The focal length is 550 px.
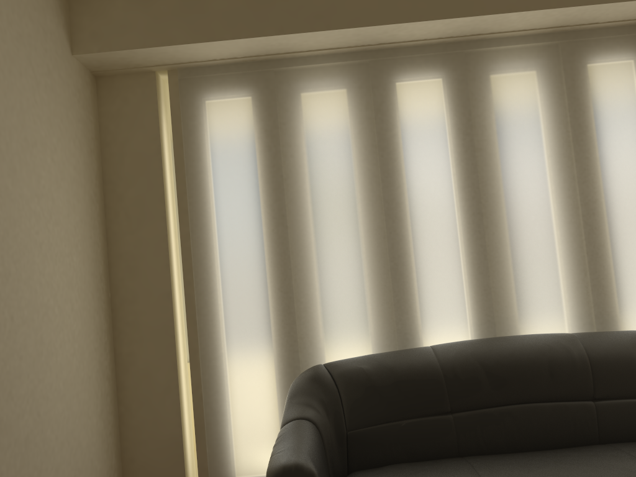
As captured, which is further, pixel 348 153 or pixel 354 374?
pixel 348 153

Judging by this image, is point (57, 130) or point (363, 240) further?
point (363, 240)

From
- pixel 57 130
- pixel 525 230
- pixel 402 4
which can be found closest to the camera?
pixel 57 130

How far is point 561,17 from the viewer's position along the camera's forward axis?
2996 millimetres

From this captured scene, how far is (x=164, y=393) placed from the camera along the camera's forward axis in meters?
3.07

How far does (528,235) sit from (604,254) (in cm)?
43

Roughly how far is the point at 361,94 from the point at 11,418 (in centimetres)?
232

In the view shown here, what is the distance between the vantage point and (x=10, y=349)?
6.90 ft

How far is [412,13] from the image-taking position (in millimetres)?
2889

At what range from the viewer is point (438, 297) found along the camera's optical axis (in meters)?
3.07

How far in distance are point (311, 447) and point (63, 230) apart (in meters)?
1.53

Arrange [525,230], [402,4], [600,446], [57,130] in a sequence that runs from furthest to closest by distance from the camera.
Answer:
1. [525,230]
2. [402,4]
3. [57,130]
4. [600,446]

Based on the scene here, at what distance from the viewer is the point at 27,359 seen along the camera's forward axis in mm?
2213

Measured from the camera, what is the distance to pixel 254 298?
3.08 meters

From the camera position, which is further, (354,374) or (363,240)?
(363,240)

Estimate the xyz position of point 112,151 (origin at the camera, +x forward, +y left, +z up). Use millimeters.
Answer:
(3169, 1181, 498)

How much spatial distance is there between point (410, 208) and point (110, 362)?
6.14 ft

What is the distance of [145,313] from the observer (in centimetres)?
310

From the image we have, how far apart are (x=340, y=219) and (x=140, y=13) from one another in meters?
1.53

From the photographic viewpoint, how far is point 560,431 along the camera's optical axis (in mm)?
2567

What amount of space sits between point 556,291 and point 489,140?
92 cm

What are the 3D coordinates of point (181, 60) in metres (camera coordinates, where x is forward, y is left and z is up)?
(3.10, 0.77, 1.00)

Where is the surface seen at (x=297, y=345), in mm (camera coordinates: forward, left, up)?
(3061, 116, -596)
